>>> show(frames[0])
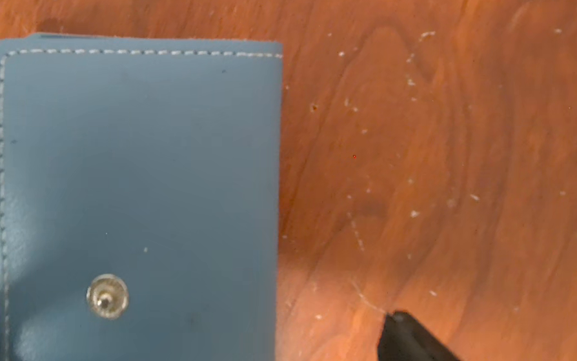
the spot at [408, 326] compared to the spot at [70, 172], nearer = the spot at [70, 172]
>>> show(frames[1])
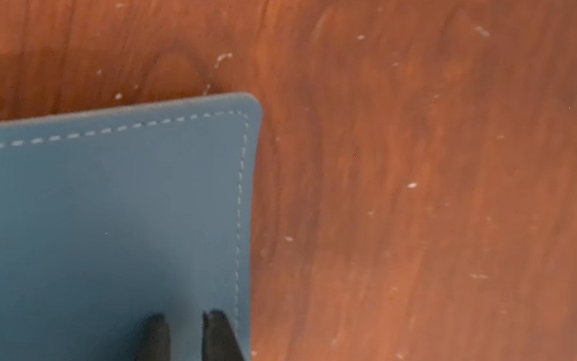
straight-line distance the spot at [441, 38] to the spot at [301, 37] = 4 centimetres
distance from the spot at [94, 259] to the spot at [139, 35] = 4 centimetres
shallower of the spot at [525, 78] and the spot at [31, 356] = the spot at [31, 356]
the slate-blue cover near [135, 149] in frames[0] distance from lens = 8 centimetres
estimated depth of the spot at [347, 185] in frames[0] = 14 centimetres
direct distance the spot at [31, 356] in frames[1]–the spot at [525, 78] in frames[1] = 14 centimetres
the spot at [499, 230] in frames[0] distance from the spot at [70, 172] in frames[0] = 12 centimetres
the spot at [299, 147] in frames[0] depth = 14 centimetres
